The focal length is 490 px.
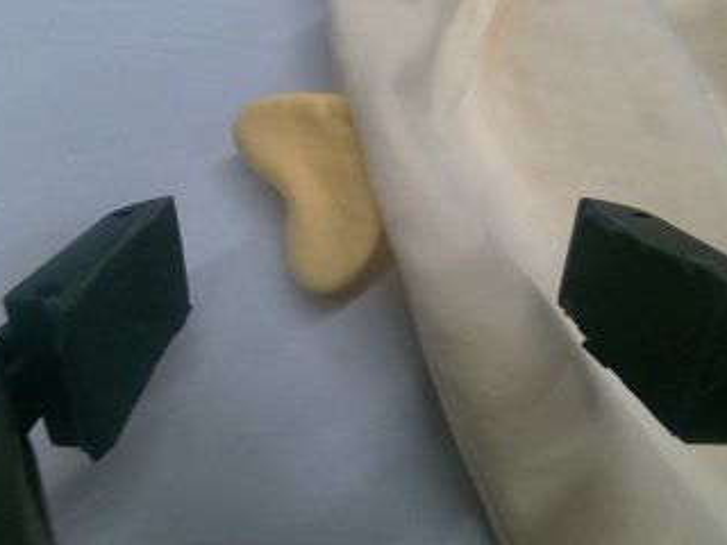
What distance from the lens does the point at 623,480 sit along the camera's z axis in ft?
0.341

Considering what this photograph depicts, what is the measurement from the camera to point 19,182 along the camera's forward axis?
0.108 metres

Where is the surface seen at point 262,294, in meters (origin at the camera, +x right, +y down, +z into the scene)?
(-0.023, 0.005, 0.113)

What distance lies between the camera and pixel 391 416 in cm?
11.1

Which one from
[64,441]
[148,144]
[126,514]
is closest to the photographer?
[64,441]

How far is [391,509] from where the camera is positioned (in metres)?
0.104

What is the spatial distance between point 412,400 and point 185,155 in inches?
3.18

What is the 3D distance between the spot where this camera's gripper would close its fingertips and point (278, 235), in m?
0.024

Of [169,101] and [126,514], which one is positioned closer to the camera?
[126,514]

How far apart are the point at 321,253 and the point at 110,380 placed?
0.156ft

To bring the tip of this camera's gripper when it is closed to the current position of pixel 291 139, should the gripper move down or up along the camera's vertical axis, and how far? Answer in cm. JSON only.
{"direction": "up", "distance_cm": 2.5}

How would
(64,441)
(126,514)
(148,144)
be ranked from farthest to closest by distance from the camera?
1. (148,144)
2. (126,514)
3. (64,441)

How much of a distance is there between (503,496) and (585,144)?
9.2 centimetres

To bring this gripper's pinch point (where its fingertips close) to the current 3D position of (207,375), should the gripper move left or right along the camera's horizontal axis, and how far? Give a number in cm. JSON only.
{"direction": "left", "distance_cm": 3.3}

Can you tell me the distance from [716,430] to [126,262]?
0.091 m

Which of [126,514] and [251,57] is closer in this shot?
[126,514]

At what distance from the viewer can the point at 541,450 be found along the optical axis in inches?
4.08

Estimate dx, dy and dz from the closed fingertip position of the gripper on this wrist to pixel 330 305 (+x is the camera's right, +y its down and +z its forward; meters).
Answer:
(-0.008, 0.012, 0.008)

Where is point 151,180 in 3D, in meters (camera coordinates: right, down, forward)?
(-0.051, -0.022, 0.116)

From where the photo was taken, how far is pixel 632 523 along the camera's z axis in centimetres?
10.2

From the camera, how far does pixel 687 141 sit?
13.1 cm

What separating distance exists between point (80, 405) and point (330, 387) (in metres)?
0.054

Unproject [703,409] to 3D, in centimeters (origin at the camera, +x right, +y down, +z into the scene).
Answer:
(4.7, 1.9, 7.0)

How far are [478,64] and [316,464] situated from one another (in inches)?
4.36

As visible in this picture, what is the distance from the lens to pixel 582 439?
0.343 ft

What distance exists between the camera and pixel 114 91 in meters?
0.122

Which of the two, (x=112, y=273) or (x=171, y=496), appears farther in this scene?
(x=171, y=496)
